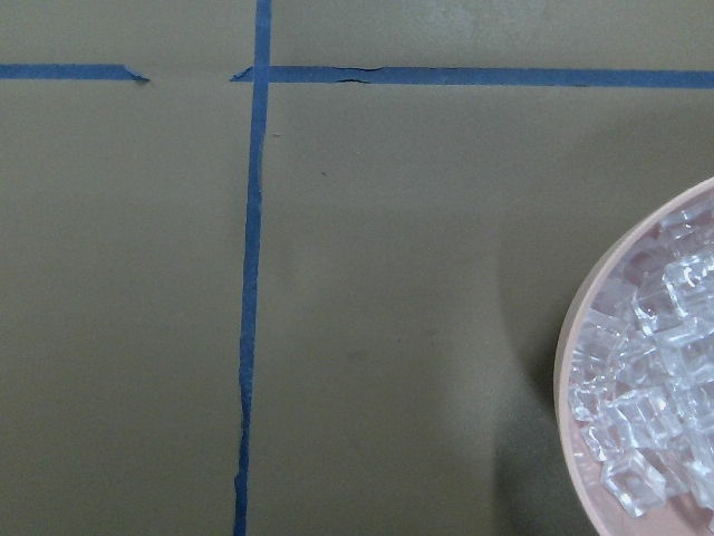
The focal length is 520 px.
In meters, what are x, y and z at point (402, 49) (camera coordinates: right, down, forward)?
(0.026, -0.131, 0.312)

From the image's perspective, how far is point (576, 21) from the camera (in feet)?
0.984

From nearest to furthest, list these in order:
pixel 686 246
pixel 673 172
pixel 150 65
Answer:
1. pixel 686 246
2. pixel 673 172
3. pixel 150 65

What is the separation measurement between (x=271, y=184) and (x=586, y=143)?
0.190 m

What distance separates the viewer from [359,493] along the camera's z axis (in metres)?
0.325

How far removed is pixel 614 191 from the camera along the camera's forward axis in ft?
0.988

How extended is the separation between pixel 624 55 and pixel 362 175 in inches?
6.56

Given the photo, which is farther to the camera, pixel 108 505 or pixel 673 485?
pixel 108 505

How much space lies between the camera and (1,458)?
0.353 m

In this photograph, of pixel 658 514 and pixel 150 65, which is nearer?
pixel 658 514

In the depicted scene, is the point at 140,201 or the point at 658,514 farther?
the point at 140,201

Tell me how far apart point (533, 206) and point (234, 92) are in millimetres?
197

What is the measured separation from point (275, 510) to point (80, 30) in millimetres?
335

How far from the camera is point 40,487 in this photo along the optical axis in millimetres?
350

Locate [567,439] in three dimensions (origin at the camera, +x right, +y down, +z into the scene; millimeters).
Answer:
(87, 72, 215)

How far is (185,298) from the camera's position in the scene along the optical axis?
1.092 feet

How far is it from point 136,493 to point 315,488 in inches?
4.76

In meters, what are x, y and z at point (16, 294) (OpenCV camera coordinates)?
(-0.230, 0.019, 0.346)

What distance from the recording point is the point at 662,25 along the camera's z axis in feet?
0.967

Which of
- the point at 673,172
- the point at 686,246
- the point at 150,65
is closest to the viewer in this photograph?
the point at 686,246

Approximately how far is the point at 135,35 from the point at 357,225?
0.188m

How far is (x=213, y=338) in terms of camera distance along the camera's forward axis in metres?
0.332

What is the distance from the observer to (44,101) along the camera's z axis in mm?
338
